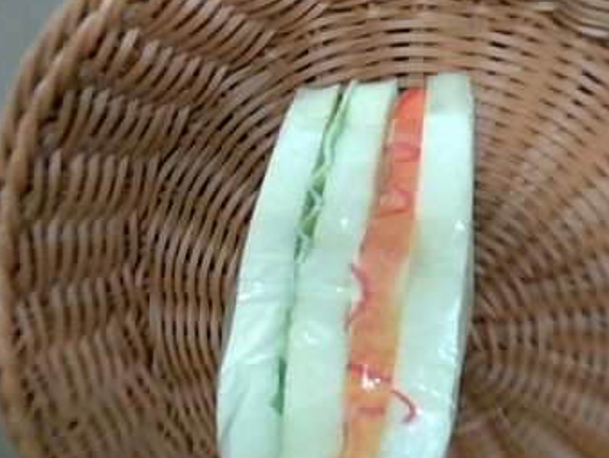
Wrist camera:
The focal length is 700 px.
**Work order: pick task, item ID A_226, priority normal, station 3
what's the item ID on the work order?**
A_226

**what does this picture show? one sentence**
A wrapped sandwich with white bread and green and orange-red fillings sits in a brown woven basket.

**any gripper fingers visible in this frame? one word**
No

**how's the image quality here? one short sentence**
The image is a bit soft and grainy, but the main items are easy to make out.

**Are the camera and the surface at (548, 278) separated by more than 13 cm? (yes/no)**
Yes.

